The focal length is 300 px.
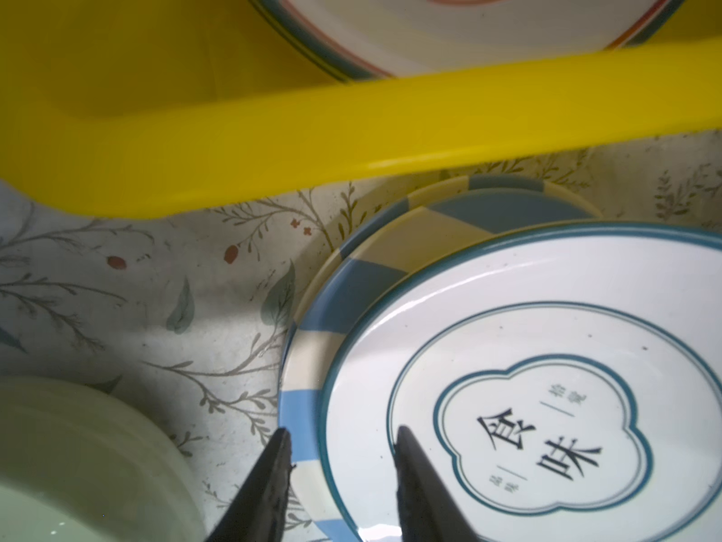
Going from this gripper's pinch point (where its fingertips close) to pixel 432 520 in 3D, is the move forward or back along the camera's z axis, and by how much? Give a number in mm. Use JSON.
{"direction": "back", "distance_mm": 32}

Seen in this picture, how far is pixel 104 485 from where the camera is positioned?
86 mm

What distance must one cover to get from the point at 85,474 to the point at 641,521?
0.724 ft

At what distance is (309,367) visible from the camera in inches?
5.34

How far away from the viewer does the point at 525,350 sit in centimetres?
12.6

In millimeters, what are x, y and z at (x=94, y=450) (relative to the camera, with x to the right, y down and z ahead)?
(-85, 53, 91)

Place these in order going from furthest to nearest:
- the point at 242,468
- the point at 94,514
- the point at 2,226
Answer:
the point at 242,468 > the point at 2,226 > the point at 94,514

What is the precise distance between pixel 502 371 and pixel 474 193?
0.071 m

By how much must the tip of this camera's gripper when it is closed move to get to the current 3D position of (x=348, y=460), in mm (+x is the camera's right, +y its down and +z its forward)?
(1, 30, 45)

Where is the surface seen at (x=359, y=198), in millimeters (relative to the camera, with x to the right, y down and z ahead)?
(-1, -32, 142)

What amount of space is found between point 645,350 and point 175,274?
0.192 m

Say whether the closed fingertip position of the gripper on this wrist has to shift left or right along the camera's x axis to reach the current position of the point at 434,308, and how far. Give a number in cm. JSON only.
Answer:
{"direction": "right", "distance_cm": 3.5}

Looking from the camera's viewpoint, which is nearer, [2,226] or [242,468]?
[2,226]

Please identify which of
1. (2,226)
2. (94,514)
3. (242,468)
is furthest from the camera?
(242,468)

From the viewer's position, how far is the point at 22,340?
127 mm

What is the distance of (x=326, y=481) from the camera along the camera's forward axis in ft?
0.472

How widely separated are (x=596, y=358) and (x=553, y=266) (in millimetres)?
46

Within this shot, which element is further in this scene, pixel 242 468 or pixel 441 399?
pixel 242 468

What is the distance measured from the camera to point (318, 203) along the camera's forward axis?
139 mm

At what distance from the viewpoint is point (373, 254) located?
130 mm

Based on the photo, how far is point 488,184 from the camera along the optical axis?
0.139 metres

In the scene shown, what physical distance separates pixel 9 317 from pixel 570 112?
0.206m

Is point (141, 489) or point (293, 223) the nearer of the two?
point (141, 489)

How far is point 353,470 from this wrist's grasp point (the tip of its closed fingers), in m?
0.059

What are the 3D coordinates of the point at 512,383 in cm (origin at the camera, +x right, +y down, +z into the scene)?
(6.3, 4.4, 13.2)

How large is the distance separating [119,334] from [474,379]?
0.161 meters

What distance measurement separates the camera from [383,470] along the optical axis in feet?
0.470
